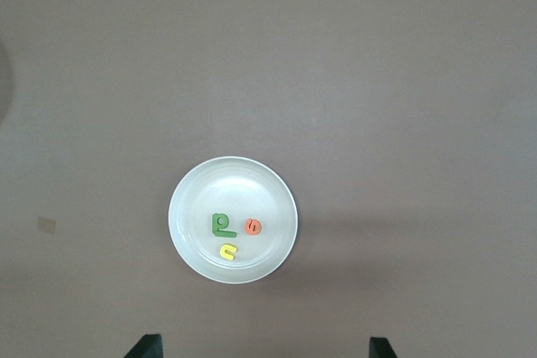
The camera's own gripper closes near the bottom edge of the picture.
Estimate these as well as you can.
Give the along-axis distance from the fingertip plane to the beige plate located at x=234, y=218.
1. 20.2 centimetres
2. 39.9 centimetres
2. 39.9 centimetres
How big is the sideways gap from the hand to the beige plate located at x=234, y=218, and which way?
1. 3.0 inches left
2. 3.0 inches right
1. 3.0 inches left
